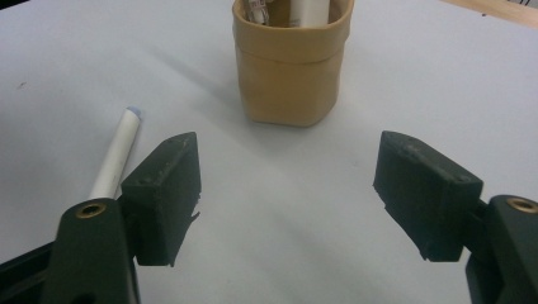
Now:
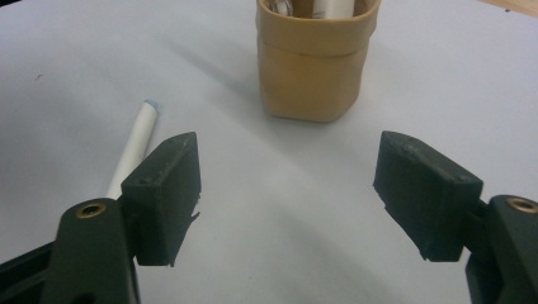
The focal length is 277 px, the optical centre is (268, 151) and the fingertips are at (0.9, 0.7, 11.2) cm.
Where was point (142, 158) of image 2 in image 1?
[127, 163]
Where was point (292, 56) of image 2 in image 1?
[269, 63]
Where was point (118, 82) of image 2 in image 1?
[101, 90]
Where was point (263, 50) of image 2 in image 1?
[241, 58]
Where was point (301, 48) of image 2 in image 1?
[277, 56]
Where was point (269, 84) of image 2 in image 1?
[249, 91]
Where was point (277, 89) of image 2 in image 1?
[257, 95]
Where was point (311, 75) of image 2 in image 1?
[288, 81]
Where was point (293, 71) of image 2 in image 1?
[271, 78]
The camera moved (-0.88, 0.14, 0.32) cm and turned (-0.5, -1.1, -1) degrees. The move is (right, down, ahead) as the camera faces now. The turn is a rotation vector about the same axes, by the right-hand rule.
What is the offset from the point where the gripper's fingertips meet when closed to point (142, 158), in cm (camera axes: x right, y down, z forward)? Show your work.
Match in image 1: (127, 163)
Lens distortion: small
Corrected for the turn = (127, 163) rotated by (0.5, 1.1, 1) degrees = (134, 158)
Shift in x = 134 - 142 = -8 px, too small to triangulate
Estimated depth ~ 17.3 cm
Right of the camera = (x - centre x) * depth / focal length = (142 - 268) * 17.3 / 277 = -7.9 cm
Down from the camera = (y - centre y) * depth / focal length = (158 - 151) * 17.3 / 277 = 0.4 cm
Offset = (right, down, depth) - fingertips = (-7.9, 0.4, 17.3) - (0.9, 0.7, 11.2) = (-8.8, -0.3, 6.1) cm
Between the fingers? no
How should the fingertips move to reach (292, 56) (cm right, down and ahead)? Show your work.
Match in image 1: (269, 63)
Lens distortion: small
Corrected for the turn = (269, 63) rotated by (0.5, 1.1, 1) degrees = (276, 60)
Shift in x = 276 - 292 = -16 px
Pixels from centre = 276 - 268 = 8 px
Depth = (focal length * move right - pixels from centre * move ahead) / shift = (277 * (-0.88) - 8 * 0.32) / (-16) = (-243.76 - 2.56) / (-16) = -246.32 / (-16) = 15.4 cm
Right of the camera = (x - centre x) * depth / focal length = (292 - 268) * 15.4 / 277 = 1.3 cm
Down from the camera = (y - centre y) * depth / focal length = (56 - 151) * 15.4 / 277 = -5.3 cm
Offset = (right, down, depth) - fingertips = (1.3, -5.3, 15.4) - (0.9, 0.7, 11.2) = (0.4, -6.0, 4.2) cm
Between the fingers? no
